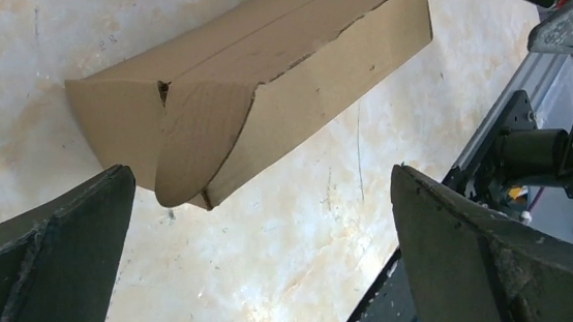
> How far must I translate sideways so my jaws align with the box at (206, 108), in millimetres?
Left by 15 mm
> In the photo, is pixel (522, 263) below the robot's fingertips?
Yes
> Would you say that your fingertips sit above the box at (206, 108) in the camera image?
No
